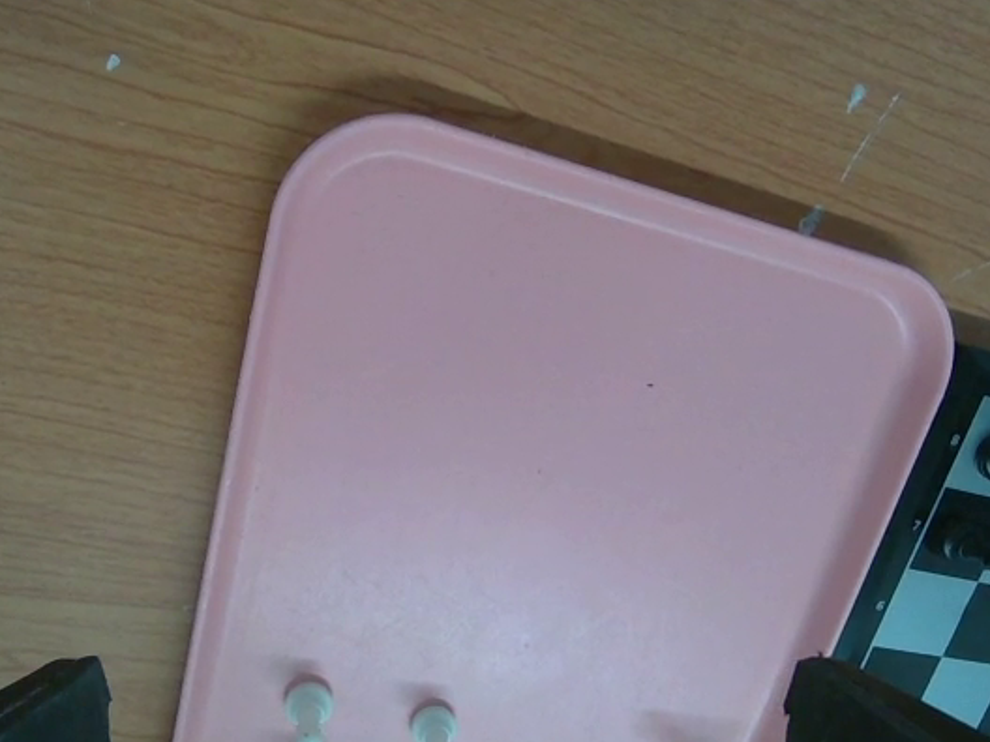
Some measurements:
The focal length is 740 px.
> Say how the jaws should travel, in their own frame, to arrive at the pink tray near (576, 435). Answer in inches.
1.6 inches to the right, 1.0 inches down, 5.6 inches forward
